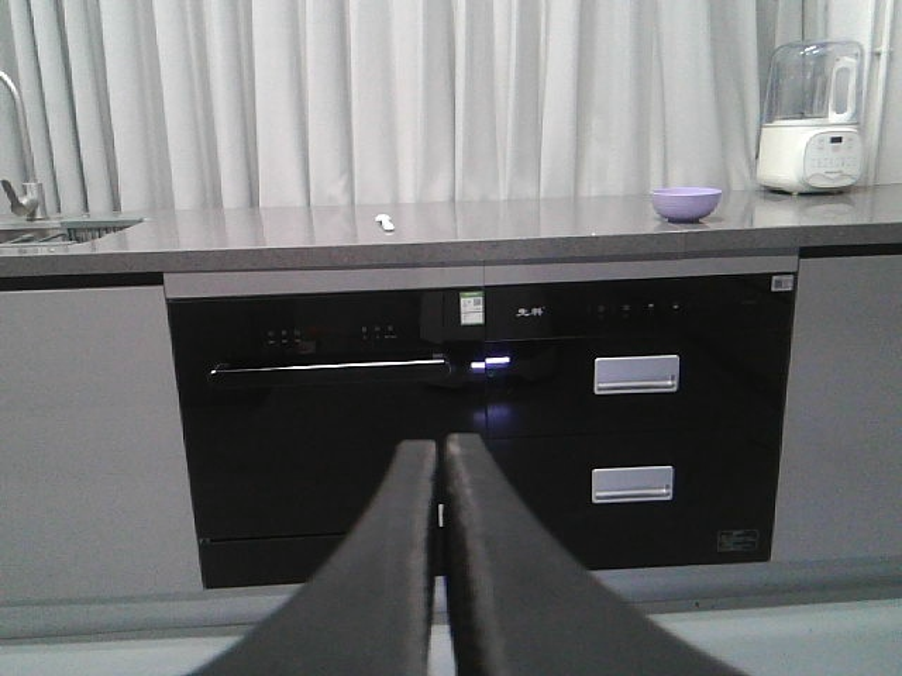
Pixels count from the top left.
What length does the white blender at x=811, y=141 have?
The span of the white blender at x=811, y=141 along its longest direction is 37.2 centimeters.

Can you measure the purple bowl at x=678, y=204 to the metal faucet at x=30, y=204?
The distance from the purple bowl at x=678, y=204 to the metal faucet at x=30, y=204 is 147.4 centimeters.

